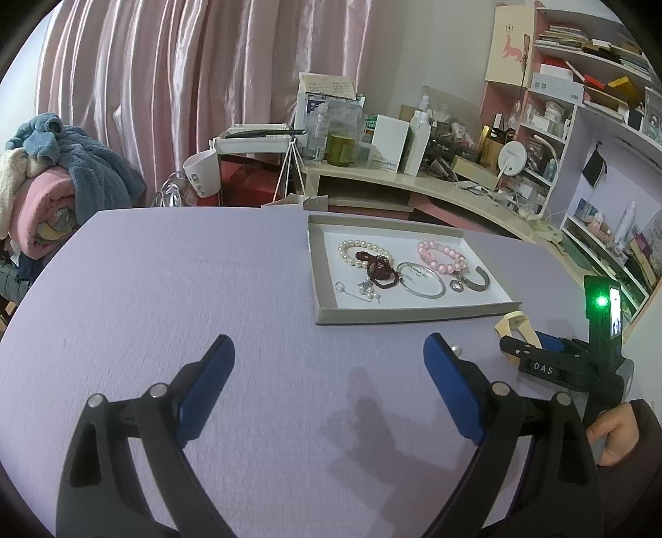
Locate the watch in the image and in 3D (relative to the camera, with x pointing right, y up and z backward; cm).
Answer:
(513, 327), at (24.5, -7.6, -26.9)

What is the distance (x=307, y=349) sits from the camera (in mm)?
231

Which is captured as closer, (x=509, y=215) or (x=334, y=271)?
(x=334, y=271)

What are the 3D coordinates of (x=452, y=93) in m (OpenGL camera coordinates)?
(0.598, 0.869, -0.915)

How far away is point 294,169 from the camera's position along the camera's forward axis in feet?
2.195

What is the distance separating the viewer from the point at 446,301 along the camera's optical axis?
1.025 ft

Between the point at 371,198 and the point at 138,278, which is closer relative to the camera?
the point at 138,278

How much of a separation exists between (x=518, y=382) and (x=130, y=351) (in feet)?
1.391

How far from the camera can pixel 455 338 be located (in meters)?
0.264

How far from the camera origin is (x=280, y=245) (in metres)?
0.355

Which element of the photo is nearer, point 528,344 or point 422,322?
point 528,344

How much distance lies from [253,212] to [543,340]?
0.495 meters

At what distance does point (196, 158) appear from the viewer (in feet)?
1.824

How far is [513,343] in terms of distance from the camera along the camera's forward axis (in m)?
0.225

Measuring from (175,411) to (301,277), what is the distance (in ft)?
0.826

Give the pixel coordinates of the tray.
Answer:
(326,306)

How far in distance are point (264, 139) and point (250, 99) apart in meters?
0.386

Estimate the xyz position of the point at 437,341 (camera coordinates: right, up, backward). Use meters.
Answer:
(0.046, -0.030, -0.099)

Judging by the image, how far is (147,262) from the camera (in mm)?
283
